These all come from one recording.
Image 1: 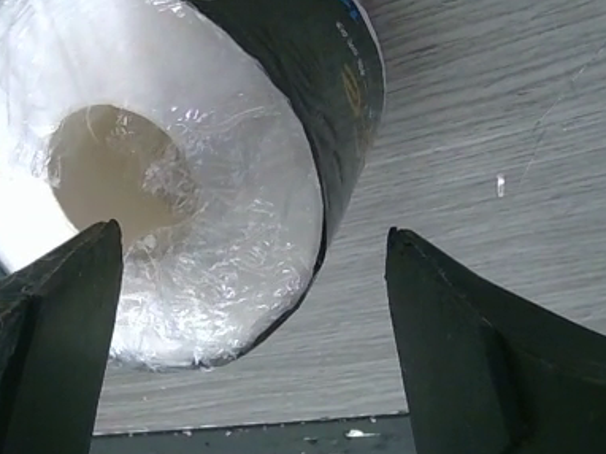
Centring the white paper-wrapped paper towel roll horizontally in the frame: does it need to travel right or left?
right
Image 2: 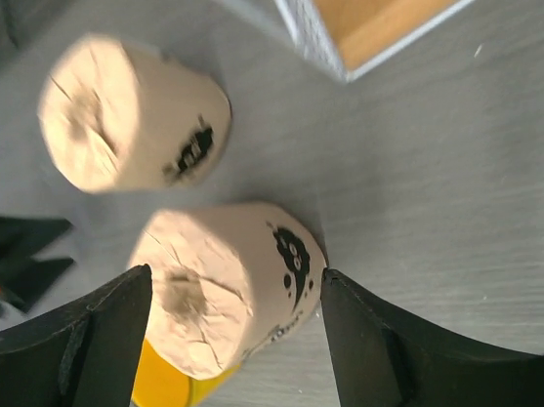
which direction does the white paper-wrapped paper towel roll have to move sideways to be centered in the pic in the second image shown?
right
